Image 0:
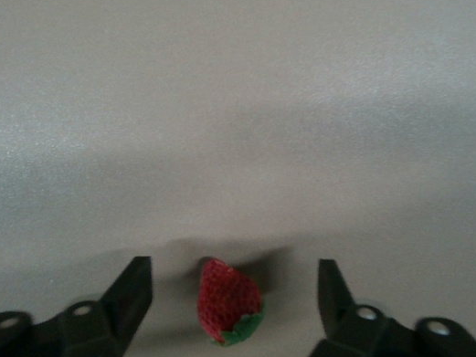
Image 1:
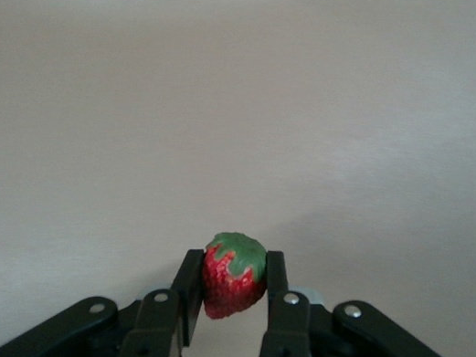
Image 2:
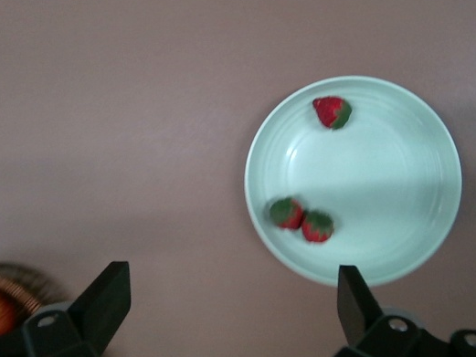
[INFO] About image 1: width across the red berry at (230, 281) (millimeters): 26
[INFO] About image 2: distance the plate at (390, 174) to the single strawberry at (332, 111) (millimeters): 88
